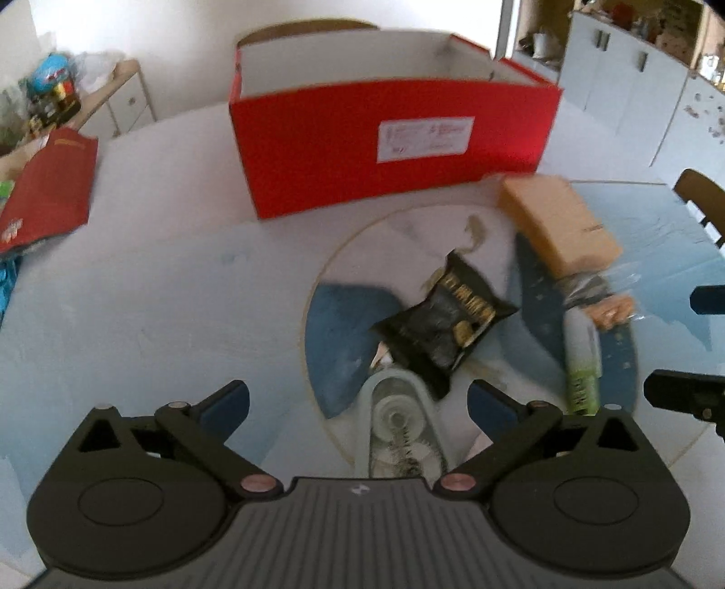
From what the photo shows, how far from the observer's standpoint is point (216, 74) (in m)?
0.866

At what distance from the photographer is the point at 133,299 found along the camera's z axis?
0.737ft

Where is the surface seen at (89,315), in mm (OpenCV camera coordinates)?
(-221, 12, 216)

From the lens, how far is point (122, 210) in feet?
0.958

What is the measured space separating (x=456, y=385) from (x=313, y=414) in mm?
82

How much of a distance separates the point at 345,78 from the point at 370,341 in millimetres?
338

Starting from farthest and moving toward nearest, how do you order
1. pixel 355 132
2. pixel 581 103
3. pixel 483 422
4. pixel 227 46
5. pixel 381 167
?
1. pixel 581 103
2. pixel 227 46
3. pixel 381 167
4. pixel 355 132
5. pixel 483 422

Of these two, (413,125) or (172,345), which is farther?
(413,125)

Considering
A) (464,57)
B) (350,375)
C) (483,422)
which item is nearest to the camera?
(483,422)

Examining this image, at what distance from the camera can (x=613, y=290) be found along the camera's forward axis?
0.700ft

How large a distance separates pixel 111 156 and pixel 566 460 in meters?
0.576

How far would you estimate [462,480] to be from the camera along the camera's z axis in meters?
0.061

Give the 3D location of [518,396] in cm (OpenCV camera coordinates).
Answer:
(9.5, 5.7, 17.8)

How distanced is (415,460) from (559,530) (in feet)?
0.380

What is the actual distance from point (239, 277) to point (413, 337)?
0.131 m

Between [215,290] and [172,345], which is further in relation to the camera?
[215,290]

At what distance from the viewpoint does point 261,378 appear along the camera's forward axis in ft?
0.622

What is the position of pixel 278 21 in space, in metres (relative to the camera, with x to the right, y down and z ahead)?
(-0.244, -0.876, 0.771)

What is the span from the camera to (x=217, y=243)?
25.4 centimetres

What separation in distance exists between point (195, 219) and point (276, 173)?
3.83 inches

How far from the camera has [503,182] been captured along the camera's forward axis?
257 millimetres

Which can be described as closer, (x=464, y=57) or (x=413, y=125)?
(x=413, y=125)

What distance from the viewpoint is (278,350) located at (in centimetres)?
20.0
